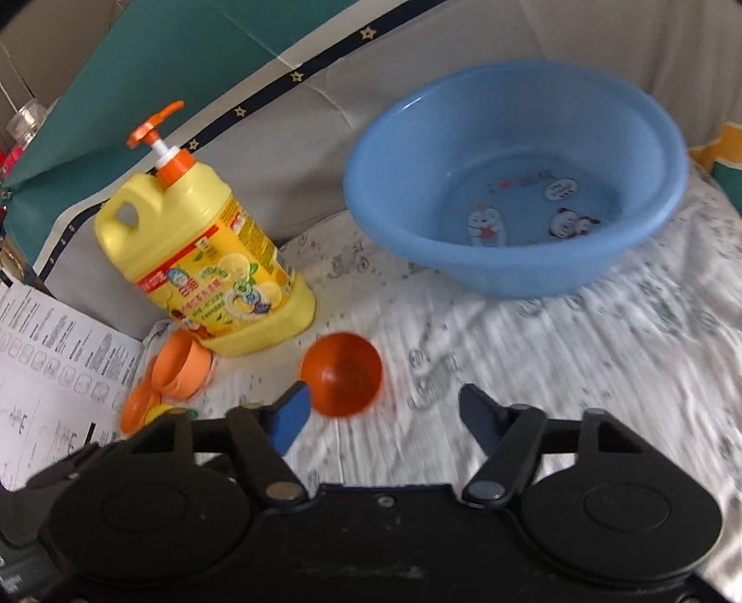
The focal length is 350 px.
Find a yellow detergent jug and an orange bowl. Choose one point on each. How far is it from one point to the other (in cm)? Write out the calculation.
Yellow detergent jug: pixel (194, 252), depth ≈ 25.8 cm
Orange bowl: pixel (341, 371), depth ≈ 26.7 cm
Difference across the image ≈ 16.0 cm
Depth difference = 26.7 - 25.8 = 0.9 cm
Total distance = √(difference across the image² + depth difference²) = √(16.0² + 0.9²) = 16.0 cm
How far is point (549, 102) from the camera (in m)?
0.27
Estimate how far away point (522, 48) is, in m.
0.26
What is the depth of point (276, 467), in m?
0.06
